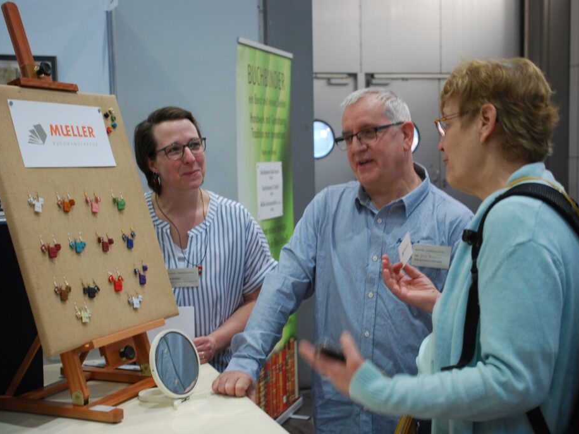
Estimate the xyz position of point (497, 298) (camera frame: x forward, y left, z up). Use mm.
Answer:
(1092, -373, -146)

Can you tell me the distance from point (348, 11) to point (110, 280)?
5626 mm

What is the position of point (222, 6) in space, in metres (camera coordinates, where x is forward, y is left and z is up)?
(4.06, 0.45, 1.40)

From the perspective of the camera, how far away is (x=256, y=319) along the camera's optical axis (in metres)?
1.90

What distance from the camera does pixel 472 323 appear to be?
3.81 ft

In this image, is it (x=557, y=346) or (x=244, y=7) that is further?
(x=244, y=7)

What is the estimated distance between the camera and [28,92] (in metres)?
1.63

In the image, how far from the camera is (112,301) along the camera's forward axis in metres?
1.68

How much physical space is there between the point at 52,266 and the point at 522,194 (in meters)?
1.12

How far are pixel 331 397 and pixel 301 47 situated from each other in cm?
319

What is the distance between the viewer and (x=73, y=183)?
1.67 m

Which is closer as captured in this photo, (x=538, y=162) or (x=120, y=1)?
(x=538, y=162)

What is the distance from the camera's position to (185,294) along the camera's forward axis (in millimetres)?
2252

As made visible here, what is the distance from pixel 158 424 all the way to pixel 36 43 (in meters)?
2.71

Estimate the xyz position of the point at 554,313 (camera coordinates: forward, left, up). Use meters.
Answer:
(1.08, -0.47, -0.17)

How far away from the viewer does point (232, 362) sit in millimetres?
1758

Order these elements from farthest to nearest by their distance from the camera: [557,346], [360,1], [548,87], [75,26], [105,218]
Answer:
[360,1] → [75,26] → [105,218] → [548,87] → [557,346]

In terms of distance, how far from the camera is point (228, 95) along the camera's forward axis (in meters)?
4.11

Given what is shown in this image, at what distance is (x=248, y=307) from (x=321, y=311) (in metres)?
0.38

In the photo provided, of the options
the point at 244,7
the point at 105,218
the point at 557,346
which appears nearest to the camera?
the point at 557,346

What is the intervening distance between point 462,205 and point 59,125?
4.46 ft

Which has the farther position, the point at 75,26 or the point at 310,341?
the point at 310,341

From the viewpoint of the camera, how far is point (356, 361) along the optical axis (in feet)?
3.91
